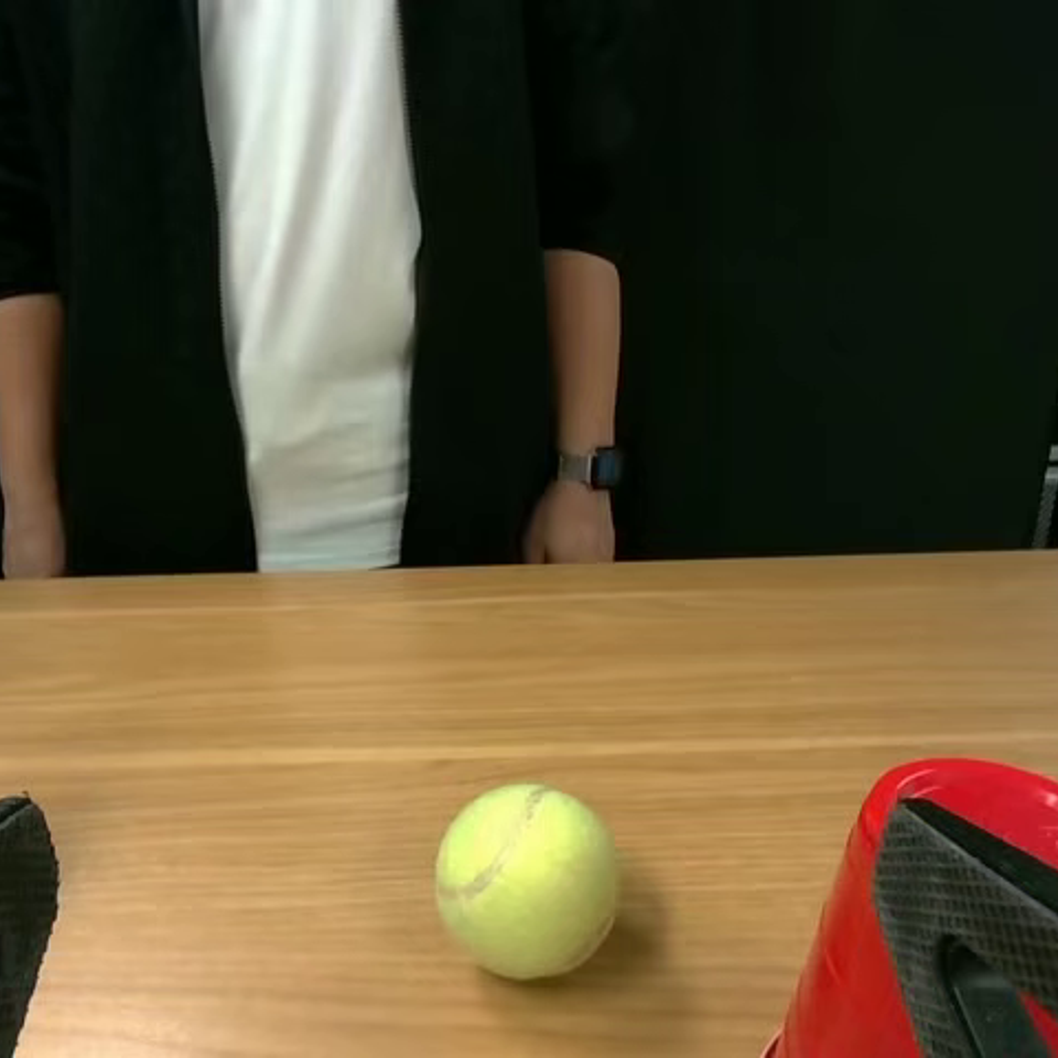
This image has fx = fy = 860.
Q1. Does the yellow-green ball at (527, 882) measure less than 3.2 inches from side to side? Answer yes or no.
A1. Yes.

Q2. Compute the depth of the yellow-green ball at (527, 882) in camera coordinates. Answer in inches. Leave out the unit.
A2. 11.0

